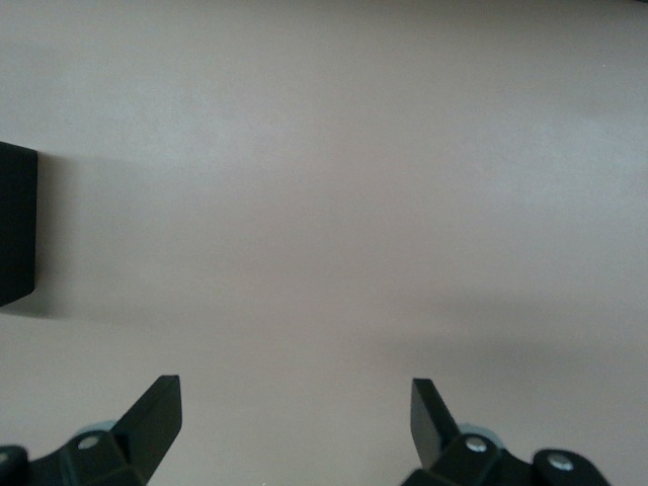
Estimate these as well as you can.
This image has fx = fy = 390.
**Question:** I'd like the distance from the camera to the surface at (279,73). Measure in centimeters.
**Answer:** 55.0 cm

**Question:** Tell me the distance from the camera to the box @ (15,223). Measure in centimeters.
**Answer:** 53.5 cm

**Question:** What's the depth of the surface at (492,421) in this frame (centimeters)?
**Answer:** 61.0 cm

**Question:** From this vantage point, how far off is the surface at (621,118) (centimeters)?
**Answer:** 54.9 cm

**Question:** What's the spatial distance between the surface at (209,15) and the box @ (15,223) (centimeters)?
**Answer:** 39.3 cm

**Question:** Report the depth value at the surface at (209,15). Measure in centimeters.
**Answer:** 54.2 cm

